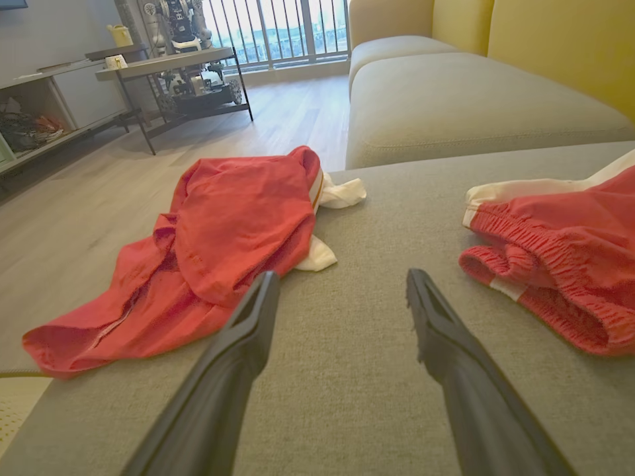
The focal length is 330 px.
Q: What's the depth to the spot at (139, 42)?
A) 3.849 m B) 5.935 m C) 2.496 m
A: C
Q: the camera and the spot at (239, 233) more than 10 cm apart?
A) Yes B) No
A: A
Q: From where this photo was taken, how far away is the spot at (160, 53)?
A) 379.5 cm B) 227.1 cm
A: B
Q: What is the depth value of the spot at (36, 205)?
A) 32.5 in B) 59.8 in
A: B
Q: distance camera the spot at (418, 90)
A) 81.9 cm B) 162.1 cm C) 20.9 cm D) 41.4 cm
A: A
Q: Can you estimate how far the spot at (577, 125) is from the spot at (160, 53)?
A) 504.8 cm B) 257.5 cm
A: B
